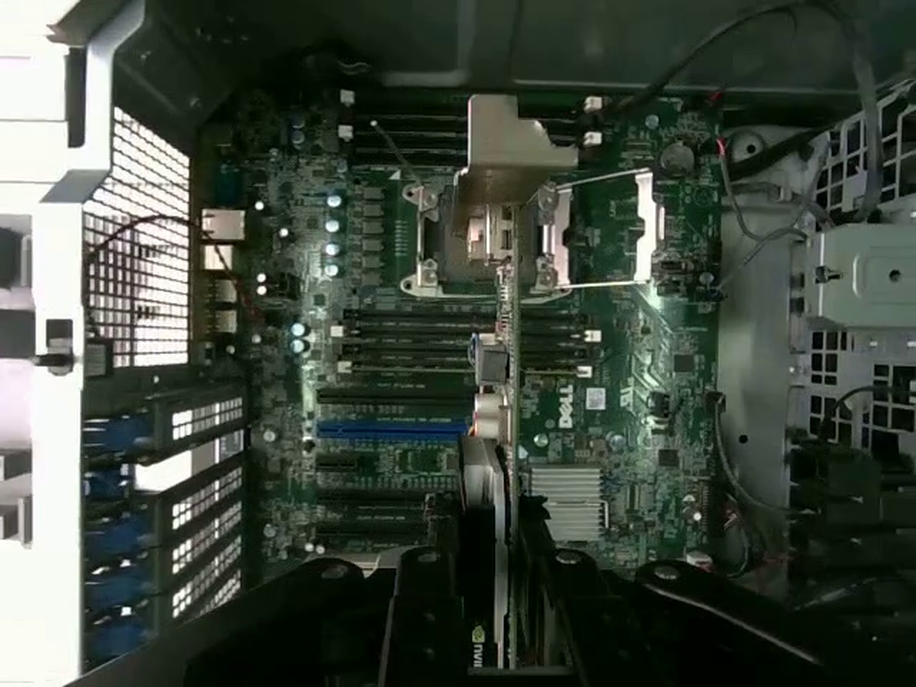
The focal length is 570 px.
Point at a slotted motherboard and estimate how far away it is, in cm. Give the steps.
Pixel: (427, 307)
Edges: (221, 333), (716, 327)
Apparent span = √((716 - 221)² + (333 - 327)²) = 495 px
Actual span ≈ 29.5 cm
Depth = focal length × actual span / apparent span = 570 × 29.5 / 495 = 34.0 cm
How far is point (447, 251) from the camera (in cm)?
33.6
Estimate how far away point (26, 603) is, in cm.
36.0
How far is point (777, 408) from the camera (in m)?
0.355
